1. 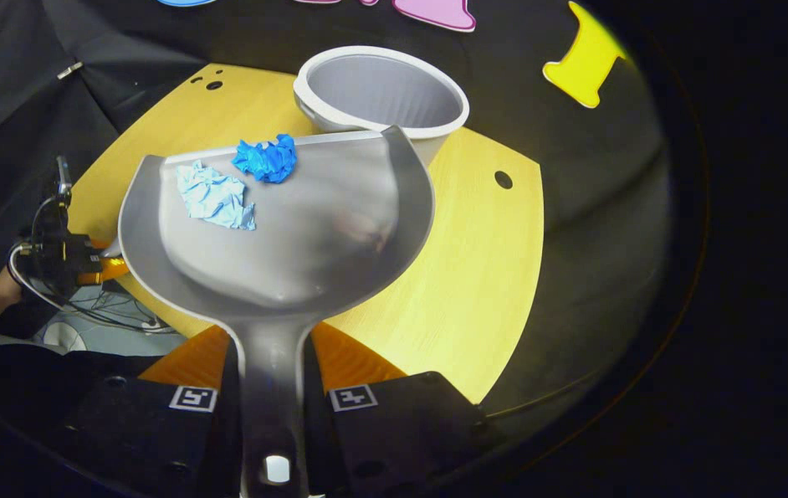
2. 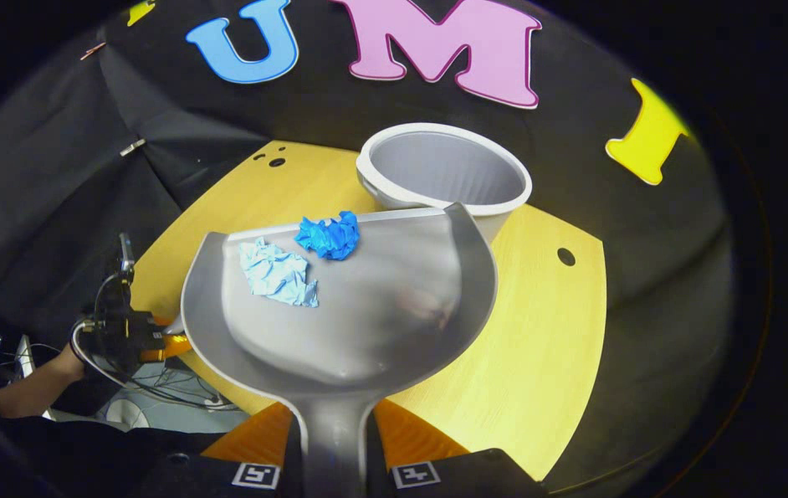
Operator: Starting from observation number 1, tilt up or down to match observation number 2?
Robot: Up.
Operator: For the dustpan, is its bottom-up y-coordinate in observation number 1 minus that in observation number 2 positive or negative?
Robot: Positive.
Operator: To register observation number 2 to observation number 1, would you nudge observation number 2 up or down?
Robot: Up.
